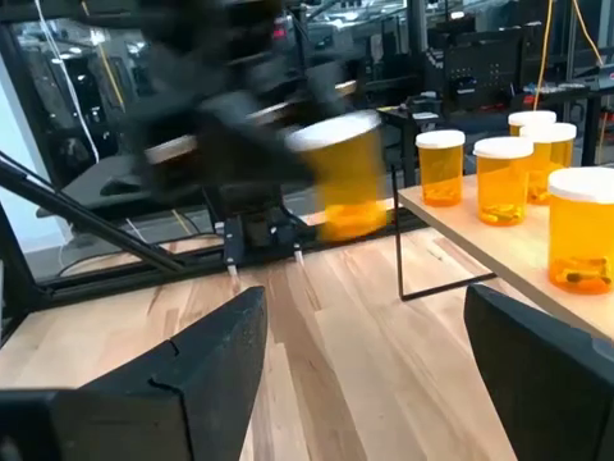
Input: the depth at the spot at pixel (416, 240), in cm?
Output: 67.2 centimetres.
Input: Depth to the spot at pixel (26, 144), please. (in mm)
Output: 3237 millimetres.
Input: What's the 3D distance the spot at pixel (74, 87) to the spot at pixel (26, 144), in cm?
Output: 56.7 centimetres.
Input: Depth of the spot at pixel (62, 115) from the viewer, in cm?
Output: 340.1 centimetres.
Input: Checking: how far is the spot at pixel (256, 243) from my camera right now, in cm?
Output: 68.6 centimetres.
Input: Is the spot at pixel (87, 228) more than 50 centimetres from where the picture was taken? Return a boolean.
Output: True
